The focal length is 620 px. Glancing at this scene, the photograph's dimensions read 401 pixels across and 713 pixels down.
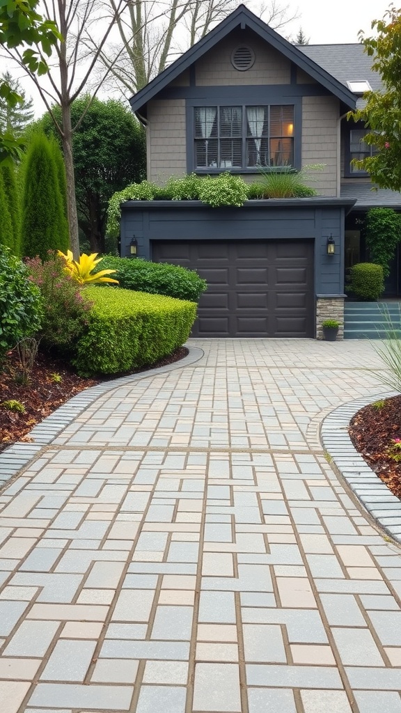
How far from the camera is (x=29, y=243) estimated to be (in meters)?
12.7

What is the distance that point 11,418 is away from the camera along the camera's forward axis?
5992mm

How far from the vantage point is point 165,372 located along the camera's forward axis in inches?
376

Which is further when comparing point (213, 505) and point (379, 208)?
point (379, 208)

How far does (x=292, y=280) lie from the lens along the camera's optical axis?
1525 centimetres

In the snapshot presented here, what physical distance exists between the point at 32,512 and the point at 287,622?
1853mm

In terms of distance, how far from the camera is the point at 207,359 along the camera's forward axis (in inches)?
439

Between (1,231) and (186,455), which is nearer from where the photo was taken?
(186,455)

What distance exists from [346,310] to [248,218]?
11.9 feet

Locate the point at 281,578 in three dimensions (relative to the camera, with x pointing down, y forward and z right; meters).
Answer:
(1.09, 3.05, 0.40)

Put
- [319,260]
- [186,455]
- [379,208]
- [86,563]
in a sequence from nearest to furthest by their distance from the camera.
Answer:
[86,563] < [186,455] < [319,260] < [379,208]

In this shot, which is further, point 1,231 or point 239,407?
point 1,231

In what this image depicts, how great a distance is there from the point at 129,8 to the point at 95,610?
79.6 feet

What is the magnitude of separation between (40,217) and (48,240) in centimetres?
48

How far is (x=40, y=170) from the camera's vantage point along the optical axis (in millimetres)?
12828

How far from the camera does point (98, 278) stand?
11812 mm

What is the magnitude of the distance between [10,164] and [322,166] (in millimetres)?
13107

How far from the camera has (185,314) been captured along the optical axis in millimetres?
11422

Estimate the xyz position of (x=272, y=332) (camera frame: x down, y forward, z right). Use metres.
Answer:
(-0.59, 15.38, 1.77)

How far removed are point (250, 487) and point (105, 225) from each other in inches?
843

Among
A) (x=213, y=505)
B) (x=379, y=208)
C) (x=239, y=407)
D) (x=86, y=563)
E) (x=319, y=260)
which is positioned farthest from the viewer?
(x=379, y=208)

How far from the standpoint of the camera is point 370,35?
6.01 m

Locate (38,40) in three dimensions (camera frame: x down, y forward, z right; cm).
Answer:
(-193, 381, -99)
